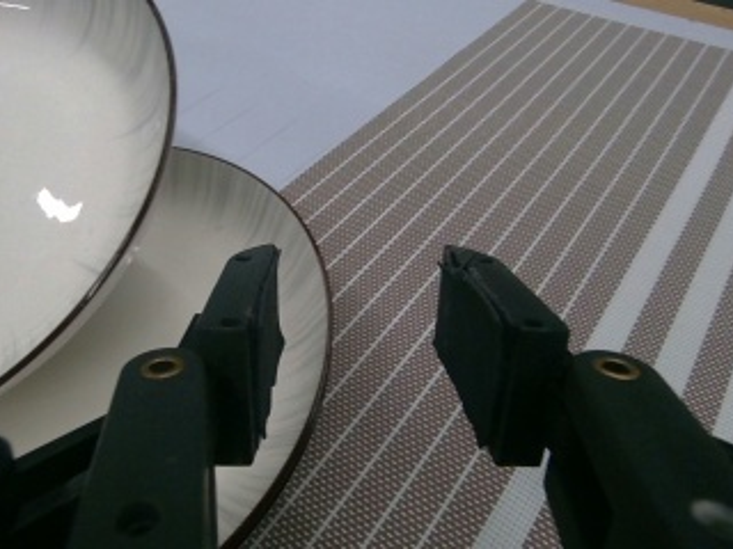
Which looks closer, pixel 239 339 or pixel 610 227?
pixel 239 339

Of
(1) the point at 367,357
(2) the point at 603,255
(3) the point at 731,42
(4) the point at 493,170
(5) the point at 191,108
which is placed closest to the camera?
(1) the point at 367,357

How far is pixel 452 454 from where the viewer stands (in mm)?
165

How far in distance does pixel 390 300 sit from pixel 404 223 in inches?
1.81

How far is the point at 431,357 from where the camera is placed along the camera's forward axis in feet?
0.616

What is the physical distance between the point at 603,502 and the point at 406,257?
16.0 cm

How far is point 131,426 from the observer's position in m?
0.058

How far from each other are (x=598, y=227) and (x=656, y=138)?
3.38 inches

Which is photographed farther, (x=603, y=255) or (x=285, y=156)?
(x=285, y=156)

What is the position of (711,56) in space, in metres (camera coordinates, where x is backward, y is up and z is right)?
(-0.343, 0.142, 0.221)

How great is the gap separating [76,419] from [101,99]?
0.109 meters

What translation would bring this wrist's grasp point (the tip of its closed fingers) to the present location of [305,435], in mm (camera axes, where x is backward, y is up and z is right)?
(-14, -33, -14)

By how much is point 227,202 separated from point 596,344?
5.96 inches

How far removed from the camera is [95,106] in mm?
158

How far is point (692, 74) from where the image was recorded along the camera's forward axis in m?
0.327

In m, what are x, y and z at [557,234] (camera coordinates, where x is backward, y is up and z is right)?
(-0.232, 0.018, 0.085)

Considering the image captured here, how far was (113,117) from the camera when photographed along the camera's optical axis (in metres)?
0.155

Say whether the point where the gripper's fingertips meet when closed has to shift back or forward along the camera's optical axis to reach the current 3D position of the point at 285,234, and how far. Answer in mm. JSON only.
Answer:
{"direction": "forward", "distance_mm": 65}

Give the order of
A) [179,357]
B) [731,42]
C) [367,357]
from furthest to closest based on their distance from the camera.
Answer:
[731,42]
[367,357]
[179,357]

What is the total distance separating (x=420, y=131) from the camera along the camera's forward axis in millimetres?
279

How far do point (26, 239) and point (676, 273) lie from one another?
249 mm

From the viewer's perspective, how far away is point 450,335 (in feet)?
0.326

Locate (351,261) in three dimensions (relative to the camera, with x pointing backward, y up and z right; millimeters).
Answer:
(-217, 6, -7)

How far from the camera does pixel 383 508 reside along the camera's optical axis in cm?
15.3

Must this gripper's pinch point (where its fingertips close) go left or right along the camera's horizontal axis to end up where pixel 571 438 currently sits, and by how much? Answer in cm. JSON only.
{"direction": "right", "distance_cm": 3.1}

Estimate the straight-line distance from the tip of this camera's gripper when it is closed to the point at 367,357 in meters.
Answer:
0.078

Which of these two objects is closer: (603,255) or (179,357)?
(179,357)
